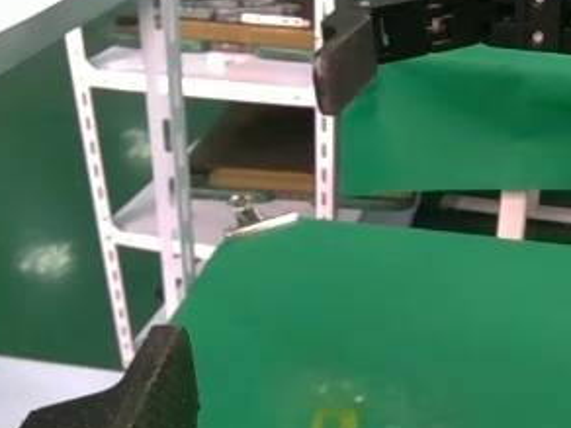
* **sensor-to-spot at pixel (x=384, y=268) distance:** 0.76 meters
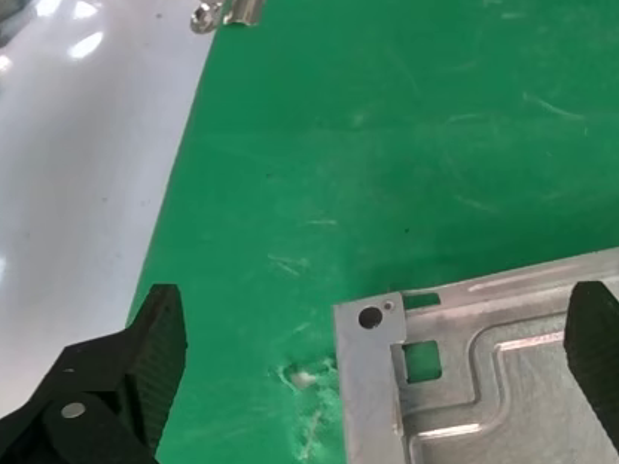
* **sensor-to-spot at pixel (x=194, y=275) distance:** 0.27 meters
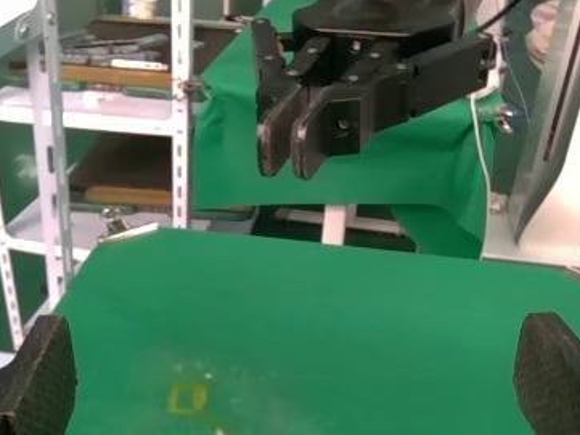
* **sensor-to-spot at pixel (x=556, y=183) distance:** 1.83 meters
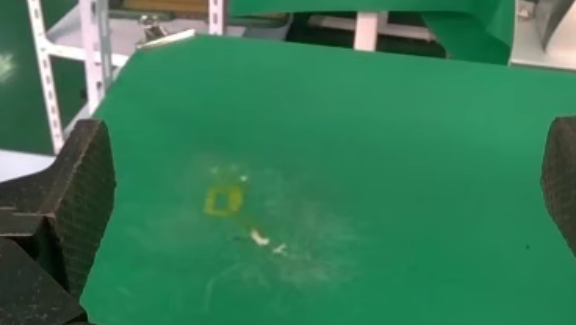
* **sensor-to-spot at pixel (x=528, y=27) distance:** 1.95 meters
